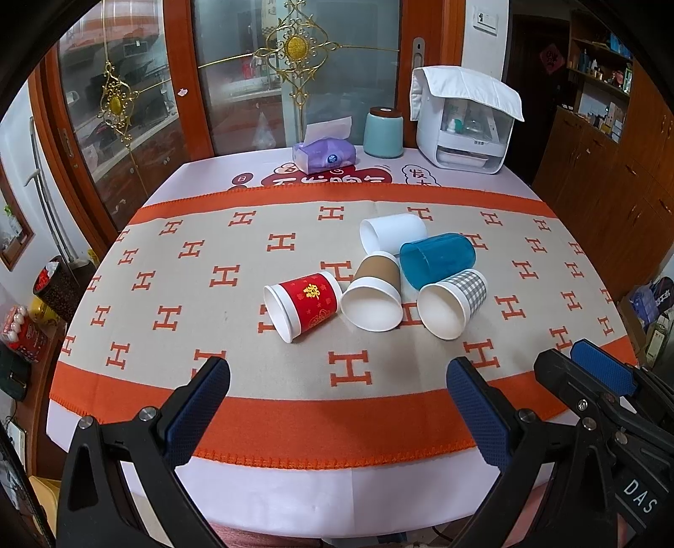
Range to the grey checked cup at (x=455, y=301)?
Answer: About 10.8 inches.
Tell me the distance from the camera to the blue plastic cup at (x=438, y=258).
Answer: About 12.6 inches.
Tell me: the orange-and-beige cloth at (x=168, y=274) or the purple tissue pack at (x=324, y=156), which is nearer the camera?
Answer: The orange-and-beige cloth.
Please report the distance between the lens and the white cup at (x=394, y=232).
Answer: About 14.1 inches.
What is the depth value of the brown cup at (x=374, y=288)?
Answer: About 10.7 inches.
